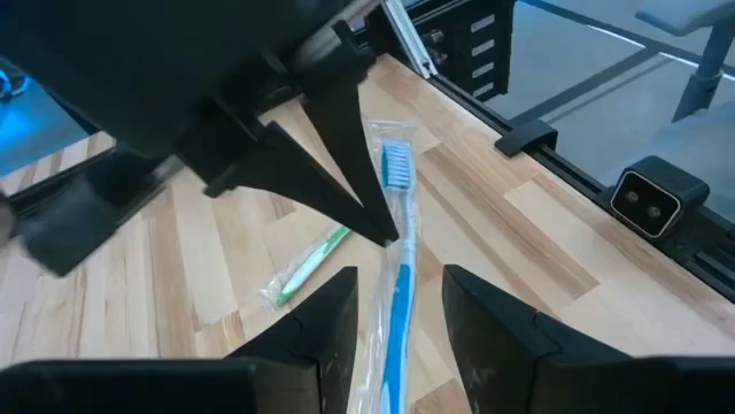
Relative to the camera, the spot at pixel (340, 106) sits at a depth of 12.6 centimeters.
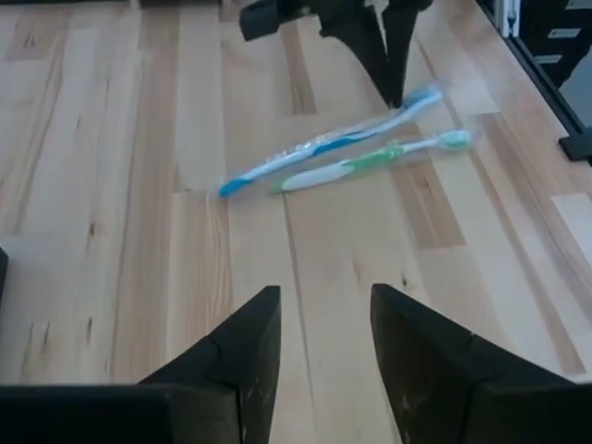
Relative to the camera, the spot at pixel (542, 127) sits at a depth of 37.6 centimeters.
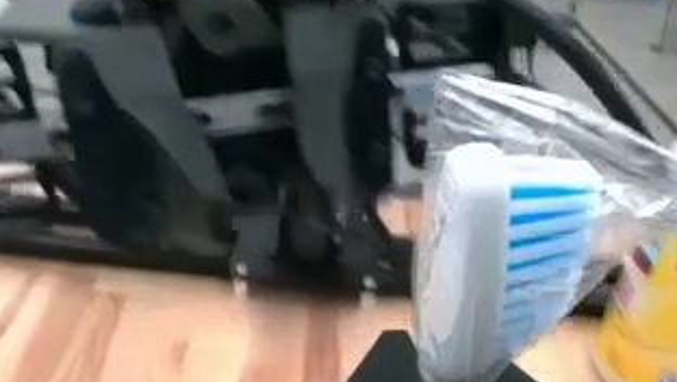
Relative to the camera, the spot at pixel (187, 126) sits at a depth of 17.1 centimeters.
